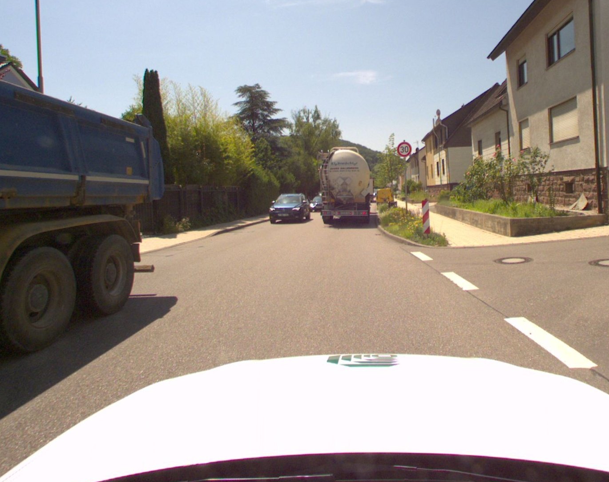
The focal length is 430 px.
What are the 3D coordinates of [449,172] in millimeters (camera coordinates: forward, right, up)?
(36161, 12751, 5899)

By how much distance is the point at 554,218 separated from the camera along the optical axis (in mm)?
11449

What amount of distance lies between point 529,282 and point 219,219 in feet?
62.1

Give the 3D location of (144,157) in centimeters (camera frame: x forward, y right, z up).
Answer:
(696, -244, 130)

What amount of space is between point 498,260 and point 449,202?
16318mm

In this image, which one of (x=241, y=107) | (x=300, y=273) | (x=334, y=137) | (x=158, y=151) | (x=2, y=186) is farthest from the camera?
(x=334, y=137)

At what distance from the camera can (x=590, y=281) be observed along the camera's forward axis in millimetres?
6096

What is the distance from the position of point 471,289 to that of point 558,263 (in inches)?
88.9

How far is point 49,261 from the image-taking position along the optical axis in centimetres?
502

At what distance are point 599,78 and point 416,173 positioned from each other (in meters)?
59.6

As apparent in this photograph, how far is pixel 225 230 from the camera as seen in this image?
64.2 feet

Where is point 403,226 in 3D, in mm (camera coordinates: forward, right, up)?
(16093, 3822, 563)

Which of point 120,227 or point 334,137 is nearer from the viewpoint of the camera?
point 120,227

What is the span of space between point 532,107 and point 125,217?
51.8 feet

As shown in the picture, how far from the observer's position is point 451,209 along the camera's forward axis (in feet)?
70.0

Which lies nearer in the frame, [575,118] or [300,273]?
[300,273]

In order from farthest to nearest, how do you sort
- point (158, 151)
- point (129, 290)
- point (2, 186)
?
1. point (158, 151)
2. point (129, 290)
3. point (2, 186)

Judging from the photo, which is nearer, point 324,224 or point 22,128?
point 22,128

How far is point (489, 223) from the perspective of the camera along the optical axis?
14.0m

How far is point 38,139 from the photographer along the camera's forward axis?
4750 mm

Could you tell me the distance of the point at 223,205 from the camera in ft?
81.9

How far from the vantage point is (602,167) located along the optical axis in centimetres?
1121

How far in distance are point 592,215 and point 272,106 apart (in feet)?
168
